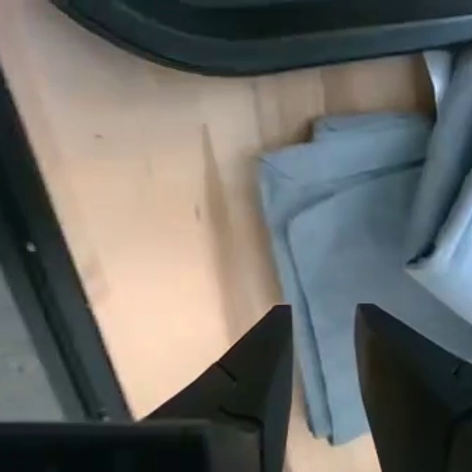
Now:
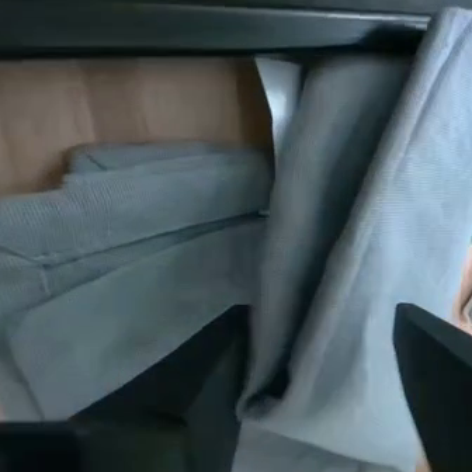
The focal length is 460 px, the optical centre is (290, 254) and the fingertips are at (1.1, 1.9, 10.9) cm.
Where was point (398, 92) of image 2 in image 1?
out of view
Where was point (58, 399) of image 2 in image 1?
[306, 268]
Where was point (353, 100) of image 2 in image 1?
out of view
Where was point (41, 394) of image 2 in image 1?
[298, 263]
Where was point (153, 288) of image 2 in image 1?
[363, 205]
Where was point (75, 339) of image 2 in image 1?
[317, 232]
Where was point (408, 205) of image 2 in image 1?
out of view
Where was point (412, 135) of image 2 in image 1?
out of view
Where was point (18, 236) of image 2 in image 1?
[291, 169]
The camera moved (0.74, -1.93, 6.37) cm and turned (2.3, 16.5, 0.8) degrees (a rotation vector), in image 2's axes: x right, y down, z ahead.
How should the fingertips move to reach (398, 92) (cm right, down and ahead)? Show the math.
In image 1: out of view, so can't triangulate
Estimated depth ≈ 12.8 cm
Right of the camera = (x - centre x) · depth / focal length = (398 - 290) · 12.8 / 460 = 3.0 cm
Down from the camera = (y - centre y) · depth / focal length = (92 - 254) · 12.8 / 460 = -4.5 cm
Offset = (right, down, depth) - fingertips = (3.0, -4.5, 12.8) - (1.1, 1.9, 10.9) = (1.9, -6.4, 1.9) cm
Would closing now pinch that exact spot? no
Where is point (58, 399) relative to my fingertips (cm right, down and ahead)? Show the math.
In image 1: (306, 268)
Lens distortion: small
Corrected for the turn = (306, 268) rotated by (-2.3, -16.5, -0.8) degrees = (171, 288)
Shift in x = 171 - 58 = 113 px
Pixels from centre = 171 - 290 = -119 px
Depth = (focal length · move right - pixels from centre · move ahead) / shift = (460 · 0.74 - (-119) · 6.37) / 113 = (340.4 - (-758.03)) / 113 = 1098.43 / 113 = 9.7 cm
Right of the camera = (x - centre x) · depth / focal length = (58 - 290) · 9.7 / 460 = -4.9 cm
Down from the camera = (y - centre y) · depth / focal length = (399 - 254) · 9.7 / 460 = 3.1 cm
Offset = (right, down, depth) - fingertips = (-4.9, 3.1, 9.7) - (1.1, 1.9, 10.9) = (-6.0, 1.2, -1.2) cm
Would closing now pinch that exact spot? no
